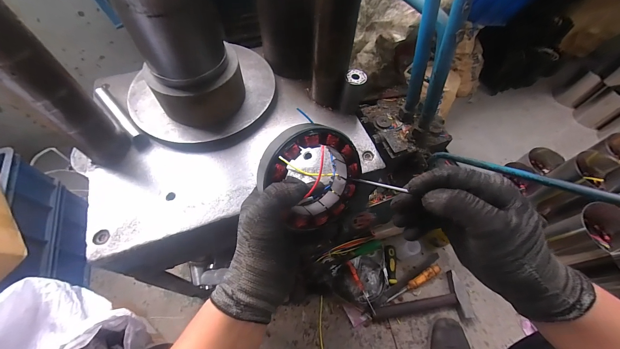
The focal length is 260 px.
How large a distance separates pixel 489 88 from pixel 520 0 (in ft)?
1.132

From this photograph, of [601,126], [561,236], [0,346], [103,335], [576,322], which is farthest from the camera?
[601,126]

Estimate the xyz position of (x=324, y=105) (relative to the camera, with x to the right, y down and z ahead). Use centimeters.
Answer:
(2.9, -13.4, 50.4)

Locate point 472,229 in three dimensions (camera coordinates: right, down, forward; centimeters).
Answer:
(13.5, 4.5, 21.7)

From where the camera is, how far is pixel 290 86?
53.4 centimetres

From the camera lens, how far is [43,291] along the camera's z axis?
1.141ft

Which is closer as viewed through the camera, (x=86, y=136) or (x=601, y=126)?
(x=86, y=136)

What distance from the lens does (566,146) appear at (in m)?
1.042

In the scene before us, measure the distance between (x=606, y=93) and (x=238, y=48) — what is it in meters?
1.369

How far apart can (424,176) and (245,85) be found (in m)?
0.379

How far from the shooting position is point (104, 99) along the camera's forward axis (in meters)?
0.468

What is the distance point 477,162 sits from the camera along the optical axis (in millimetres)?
425

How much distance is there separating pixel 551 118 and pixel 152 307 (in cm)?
162.2

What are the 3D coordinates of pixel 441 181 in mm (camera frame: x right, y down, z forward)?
(124, 7, 247)

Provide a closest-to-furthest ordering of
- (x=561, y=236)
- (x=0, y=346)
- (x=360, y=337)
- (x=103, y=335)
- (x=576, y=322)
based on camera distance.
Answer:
(x=576, y=322), (x=0, y=346), (x=103, y=335), (x=561, y=236), (x=360, y=337)

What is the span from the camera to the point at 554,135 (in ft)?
3.499

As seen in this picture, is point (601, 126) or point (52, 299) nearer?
point (52, 299)

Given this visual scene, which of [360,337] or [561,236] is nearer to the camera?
[561,236]

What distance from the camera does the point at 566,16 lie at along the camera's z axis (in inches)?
41.41

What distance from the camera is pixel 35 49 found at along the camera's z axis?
0.292 m

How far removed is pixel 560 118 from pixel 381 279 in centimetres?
108.5

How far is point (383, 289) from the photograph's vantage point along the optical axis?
0.715m

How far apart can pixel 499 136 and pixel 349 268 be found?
0.824 metres
